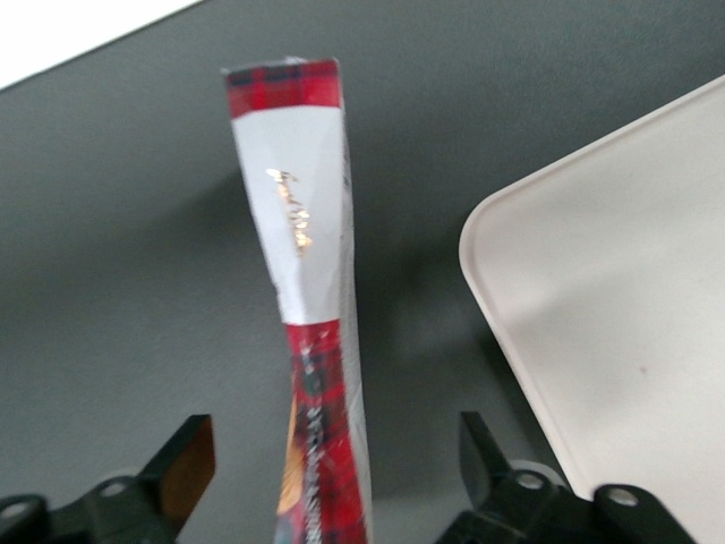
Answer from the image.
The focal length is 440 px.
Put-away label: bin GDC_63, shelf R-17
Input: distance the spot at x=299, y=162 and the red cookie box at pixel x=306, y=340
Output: 2.2 inches
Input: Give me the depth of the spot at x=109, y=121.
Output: 10.1 inches
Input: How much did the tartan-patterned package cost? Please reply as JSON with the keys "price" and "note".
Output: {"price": null, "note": "The photo doesn't show what it cost, so I can't tell."}
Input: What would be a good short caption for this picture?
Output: Tartan-patterned package beside a pale tray
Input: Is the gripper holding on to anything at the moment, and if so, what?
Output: No, it doesn't appear to be holding anything
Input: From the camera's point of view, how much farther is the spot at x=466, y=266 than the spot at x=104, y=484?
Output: 5.6 inches
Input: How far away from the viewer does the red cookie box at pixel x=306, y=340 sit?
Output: 5.6 inches
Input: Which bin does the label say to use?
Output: GDC_63
